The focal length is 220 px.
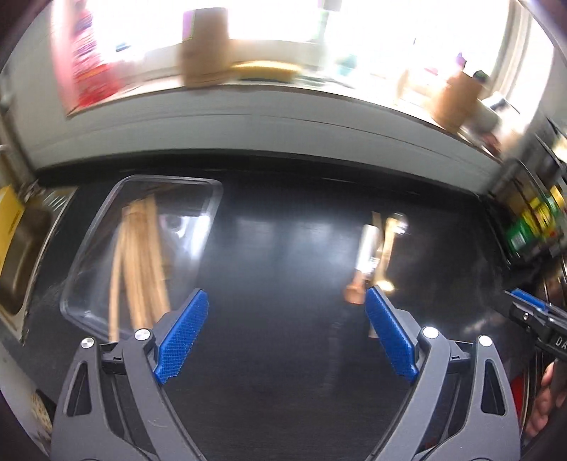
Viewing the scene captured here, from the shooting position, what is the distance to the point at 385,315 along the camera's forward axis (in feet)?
0.283

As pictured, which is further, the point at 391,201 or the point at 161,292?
the point at 391,201

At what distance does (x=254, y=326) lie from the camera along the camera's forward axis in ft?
0.830

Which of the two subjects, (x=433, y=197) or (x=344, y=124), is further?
(x=433, y=197)

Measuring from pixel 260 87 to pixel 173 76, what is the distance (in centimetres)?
20.2

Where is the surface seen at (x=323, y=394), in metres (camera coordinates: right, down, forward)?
(0.048, 0.200, 0.208)

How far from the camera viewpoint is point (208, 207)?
29.7 cm

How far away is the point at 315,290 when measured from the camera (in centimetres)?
29.0

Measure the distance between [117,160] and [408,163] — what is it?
646 millimetres

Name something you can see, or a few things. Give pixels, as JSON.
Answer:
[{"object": "tray", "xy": [89, 248]}]

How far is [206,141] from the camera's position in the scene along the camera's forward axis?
0.372m

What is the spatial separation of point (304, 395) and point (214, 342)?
129 millimetres

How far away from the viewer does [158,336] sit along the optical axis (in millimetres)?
69

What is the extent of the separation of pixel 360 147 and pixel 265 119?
0.186 metres

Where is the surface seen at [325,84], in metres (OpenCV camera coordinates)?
(0.071, -0.251, 0.310)

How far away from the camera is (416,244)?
14.18 inches

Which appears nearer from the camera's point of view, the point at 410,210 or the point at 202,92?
the point at 202,92

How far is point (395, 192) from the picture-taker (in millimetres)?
439
